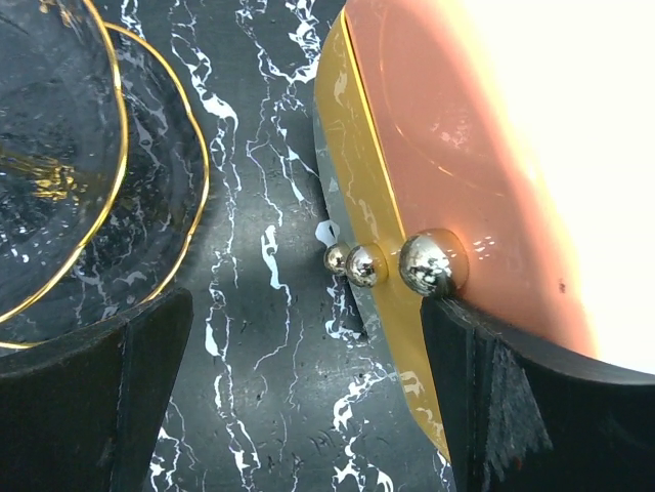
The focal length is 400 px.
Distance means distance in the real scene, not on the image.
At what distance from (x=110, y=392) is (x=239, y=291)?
0.239m

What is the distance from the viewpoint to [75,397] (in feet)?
0.252

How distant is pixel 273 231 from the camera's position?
332mm

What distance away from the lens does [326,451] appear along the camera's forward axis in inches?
13.35

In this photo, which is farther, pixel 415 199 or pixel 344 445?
pixel 344 445

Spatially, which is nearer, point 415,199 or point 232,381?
point 415,199

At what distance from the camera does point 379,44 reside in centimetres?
14.4

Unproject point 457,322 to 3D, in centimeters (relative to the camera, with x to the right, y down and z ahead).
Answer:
(3.6, 2.0, 11.1)

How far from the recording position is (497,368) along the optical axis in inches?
3.43

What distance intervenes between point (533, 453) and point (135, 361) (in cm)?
9.2

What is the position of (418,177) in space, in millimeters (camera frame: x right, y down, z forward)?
(32, -26, 144)

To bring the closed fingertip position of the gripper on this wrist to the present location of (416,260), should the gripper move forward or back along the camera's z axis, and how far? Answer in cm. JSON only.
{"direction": "back", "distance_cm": 1.8}

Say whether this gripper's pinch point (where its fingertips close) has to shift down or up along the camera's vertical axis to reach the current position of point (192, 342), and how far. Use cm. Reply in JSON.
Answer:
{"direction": "down", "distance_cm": 5.8}

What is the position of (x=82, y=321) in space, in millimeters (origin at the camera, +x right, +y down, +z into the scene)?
(-190, 55, 309)

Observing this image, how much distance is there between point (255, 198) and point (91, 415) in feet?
0.849

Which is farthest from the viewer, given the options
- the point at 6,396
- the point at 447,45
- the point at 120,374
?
the point at 447,45

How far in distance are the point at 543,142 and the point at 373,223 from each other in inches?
3.68

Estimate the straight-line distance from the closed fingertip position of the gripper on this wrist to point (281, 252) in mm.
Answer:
187

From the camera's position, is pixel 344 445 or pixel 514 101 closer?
pixel 514 101

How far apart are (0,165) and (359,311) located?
299 millimetres

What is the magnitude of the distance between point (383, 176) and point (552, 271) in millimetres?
80

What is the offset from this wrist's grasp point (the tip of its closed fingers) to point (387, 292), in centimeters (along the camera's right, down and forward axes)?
(3.7, 0.4, 4.7)

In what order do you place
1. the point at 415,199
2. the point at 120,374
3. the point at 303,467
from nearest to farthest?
the point at 120,374 < the point at 415,199 < the point at 303,467

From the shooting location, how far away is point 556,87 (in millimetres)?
107

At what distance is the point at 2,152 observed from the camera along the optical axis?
300 millimetres

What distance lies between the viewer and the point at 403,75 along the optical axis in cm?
13.6

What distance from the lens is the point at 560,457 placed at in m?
0.068
